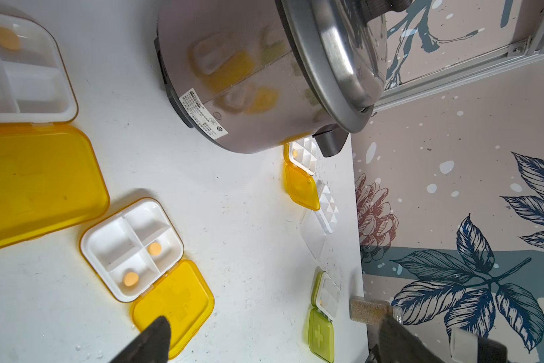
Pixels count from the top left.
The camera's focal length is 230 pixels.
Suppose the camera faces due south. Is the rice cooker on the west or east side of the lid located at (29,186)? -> west
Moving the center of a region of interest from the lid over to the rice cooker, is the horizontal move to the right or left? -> right
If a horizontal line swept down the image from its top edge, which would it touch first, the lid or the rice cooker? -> the rice cooker
